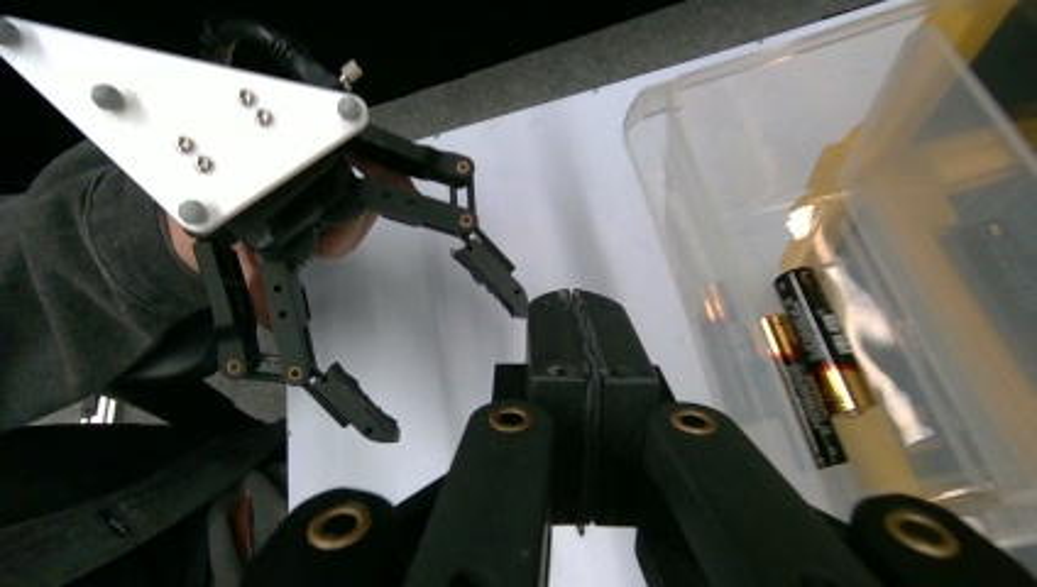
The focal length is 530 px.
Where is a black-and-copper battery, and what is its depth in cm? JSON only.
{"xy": [830, 358], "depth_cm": 16.6}
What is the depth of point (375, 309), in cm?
35.9
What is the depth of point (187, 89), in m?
0.150
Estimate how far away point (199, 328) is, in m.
0.315
